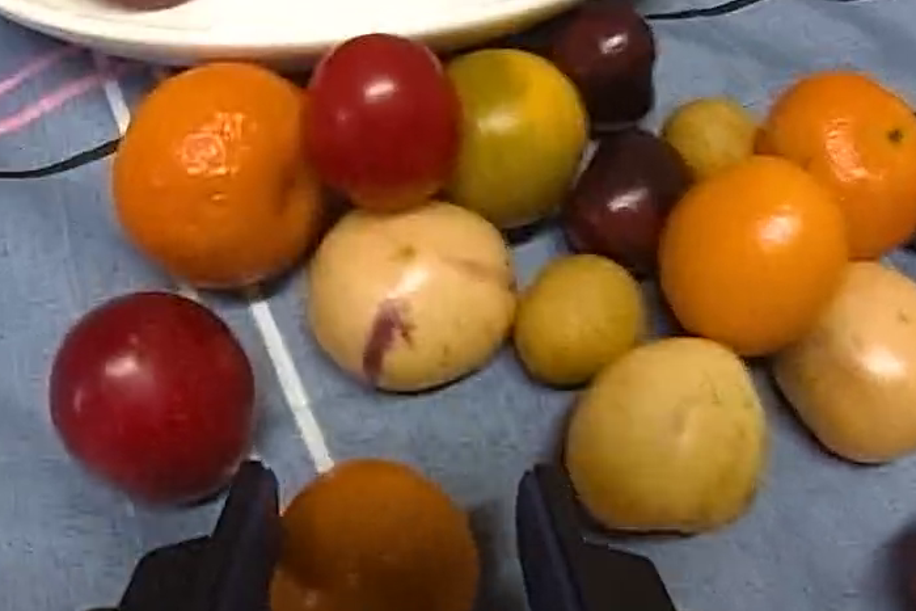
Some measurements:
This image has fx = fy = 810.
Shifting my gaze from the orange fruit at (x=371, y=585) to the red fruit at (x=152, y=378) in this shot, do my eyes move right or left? left
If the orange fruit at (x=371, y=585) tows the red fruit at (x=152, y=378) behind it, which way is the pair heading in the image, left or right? right
